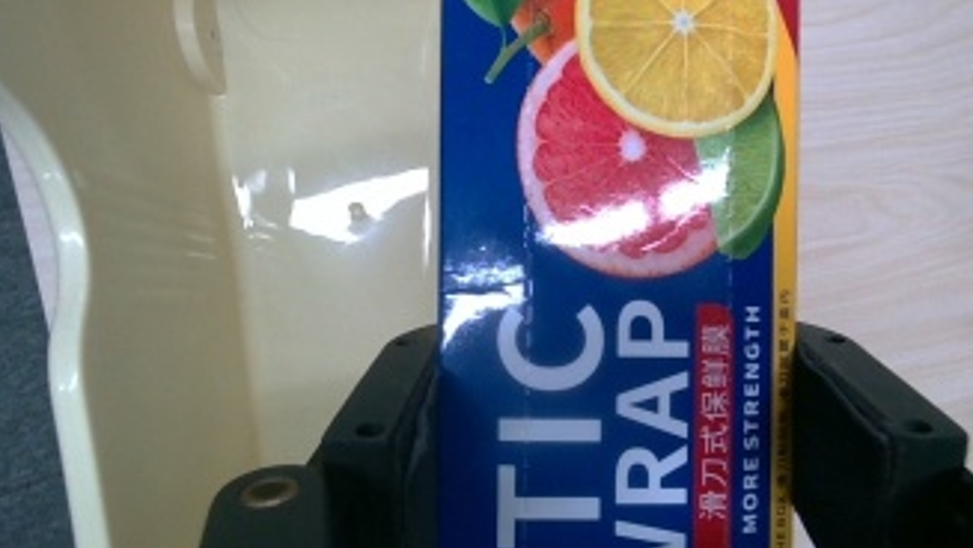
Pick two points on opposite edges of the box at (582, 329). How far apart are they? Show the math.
Physical size ≈ 5.0 cm
Endpoints: (443, 329), (794, 331)
Size in the image = √((794 − 443)² + (331 − 329)²) = 351 px
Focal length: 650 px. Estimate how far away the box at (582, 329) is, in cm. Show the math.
Depth = focal length × physical size / size in the image = 650 × 5.0 / 351 = 9.3 cm
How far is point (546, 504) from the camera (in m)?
0.089
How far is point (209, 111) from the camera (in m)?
0.341
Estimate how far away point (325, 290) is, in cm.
36.1
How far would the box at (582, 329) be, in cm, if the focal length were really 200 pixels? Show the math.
Depth = focal length × physical size / size in the image = 200 × 5.0 / 351 = 2.8 cm
